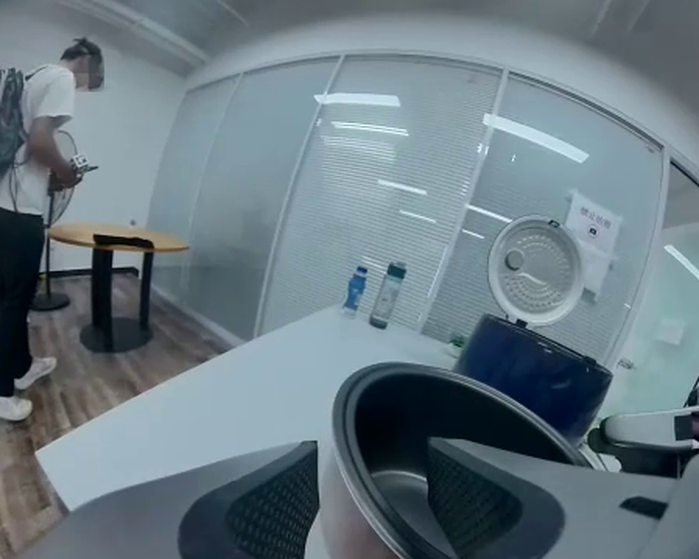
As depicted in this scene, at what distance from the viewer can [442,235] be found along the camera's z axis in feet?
4.003

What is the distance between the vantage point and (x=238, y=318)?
1.805 m

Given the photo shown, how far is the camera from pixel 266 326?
1.678 m

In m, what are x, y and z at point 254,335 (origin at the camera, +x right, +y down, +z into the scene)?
(-0.738, 0.412, 1.737)

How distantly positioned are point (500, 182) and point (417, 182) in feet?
1.459

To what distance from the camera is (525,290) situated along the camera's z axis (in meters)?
0.483

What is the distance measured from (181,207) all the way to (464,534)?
112.74 inches

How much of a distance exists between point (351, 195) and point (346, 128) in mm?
480

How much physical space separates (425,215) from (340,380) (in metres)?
1.081

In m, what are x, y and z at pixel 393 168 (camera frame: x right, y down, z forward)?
(0.241, -0.649, 1.338)

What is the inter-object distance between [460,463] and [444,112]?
65.15 inches

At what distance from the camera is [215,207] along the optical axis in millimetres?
1938

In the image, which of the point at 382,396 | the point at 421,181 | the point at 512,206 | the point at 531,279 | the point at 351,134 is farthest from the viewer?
the point at 351,134

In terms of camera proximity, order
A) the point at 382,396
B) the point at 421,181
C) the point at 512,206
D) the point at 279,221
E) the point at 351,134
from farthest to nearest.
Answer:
the point at 279,221, the point at 351,134, the point at 421,181, the point at 512,206, the point at 382,396

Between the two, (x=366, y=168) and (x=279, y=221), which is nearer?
(x=366, y=168)

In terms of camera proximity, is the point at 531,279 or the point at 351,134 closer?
the point at 531,279

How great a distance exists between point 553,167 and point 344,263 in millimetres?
1308

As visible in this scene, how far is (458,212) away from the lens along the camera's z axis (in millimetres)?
1189

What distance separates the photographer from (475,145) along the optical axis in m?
1.158

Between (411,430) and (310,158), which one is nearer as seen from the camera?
(411,430)

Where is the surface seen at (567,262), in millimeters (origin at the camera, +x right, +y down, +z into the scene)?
(533, -67, 456)

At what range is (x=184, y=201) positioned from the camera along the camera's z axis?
2.150 m

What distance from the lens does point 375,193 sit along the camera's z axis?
137.4 cm
